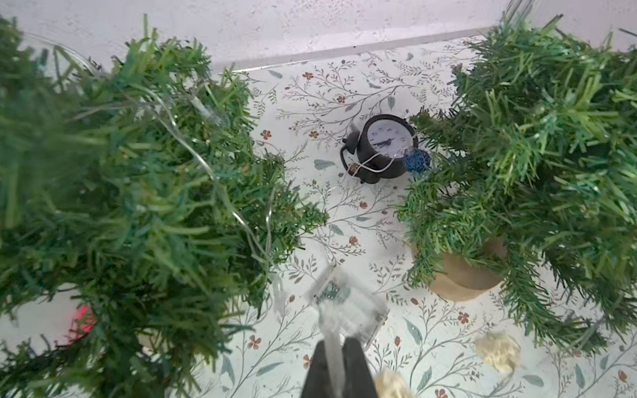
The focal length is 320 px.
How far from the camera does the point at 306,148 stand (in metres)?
0.484

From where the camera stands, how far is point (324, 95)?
0.534 meters

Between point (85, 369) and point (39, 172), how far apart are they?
3.70 inches

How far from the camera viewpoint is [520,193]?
21.7 centimetres

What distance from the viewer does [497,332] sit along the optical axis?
382 mm

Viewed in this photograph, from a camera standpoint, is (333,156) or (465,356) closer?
(465,356)

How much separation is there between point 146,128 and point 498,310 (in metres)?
0.421

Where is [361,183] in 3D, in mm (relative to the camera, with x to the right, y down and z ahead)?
(64, -22, 463)

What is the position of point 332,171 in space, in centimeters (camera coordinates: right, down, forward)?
(2.1, -3.9, 46.8)

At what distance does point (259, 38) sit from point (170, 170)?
1.591 ft

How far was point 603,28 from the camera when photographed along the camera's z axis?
0.579 m

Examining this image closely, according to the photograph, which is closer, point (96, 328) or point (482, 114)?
point (96, 328)

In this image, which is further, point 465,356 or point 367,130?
point 367,130

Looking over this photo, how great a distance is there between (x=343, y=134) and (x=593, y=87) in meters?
0.363

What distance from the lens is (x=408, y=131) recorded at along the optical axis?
1.541 ft

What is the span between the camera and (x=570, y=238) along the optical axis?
0.189 meters

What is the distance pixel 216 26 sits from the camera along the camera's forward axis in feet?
1.721
